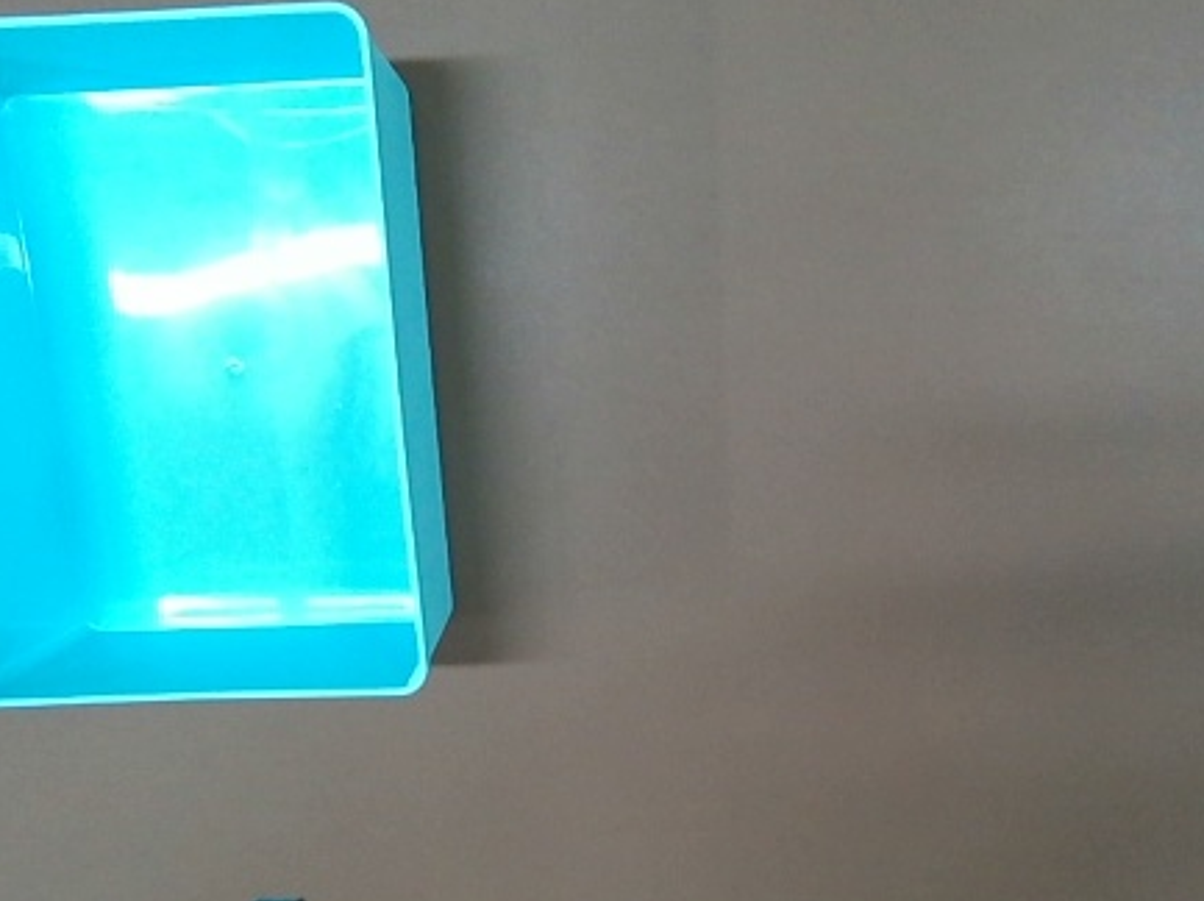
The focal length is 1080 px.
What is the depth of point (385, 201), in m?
0.51
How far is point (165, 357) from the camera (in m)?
0.60
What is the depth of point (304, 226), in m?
0.58
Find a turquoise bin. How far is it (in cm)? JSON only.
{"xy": [145, 221], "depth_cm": 58.5}
